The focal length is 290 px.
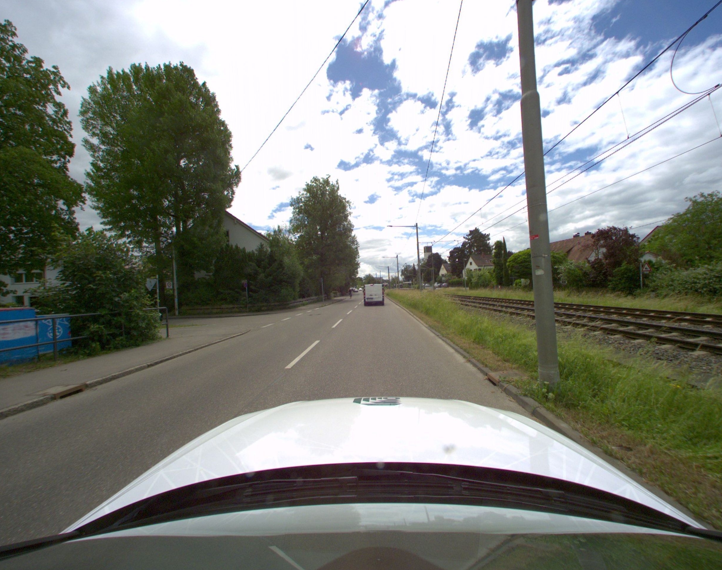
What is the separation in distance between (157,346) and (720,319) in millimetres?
18393

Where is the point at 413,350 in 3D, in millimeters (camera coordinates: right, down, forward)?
(1291, 1568, 6926)

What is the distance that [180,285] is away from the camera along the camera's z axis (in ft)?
92.4

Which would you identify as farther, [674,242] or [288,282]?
[674,242]

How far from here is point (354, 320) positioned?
1362 cm

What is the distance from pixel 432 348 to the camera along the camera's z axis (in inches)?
276

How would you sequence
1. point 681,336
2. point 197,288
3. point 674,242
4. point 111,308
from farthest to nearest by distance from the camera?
point 674,242
point 197,288
point 111,308
point 681,336

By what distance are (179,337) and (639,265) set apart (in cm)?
3171

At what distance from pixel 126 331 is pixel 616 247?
1287 inches

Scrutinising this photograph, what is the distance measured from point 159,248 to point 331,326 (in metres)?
24.9

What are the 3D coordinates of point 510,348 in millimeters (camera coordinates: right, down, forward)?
(3058, 1290, 5706)

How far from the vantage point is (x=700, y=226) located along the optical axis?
103 ft

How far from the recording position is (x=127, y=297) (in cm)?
949

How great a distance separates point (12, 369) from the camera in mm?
6662

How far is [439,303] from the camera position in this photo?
15024mm

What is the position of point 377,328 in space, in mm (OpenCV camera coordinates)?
(647, 1614, 10684)

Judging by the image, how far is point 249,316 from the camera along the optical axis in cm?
2237

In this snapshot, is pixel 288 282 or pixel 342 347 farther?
pixel 288 282

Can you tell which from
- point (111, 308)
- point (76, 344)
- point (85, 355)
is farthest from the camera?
point (111, 308)

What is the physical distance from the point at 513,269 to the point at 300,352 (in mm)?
40410

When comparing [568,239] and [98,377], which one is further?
[568,239]

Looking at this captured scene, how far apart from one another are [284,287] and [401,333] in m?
19.9

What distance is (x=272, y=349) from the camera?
780 cm
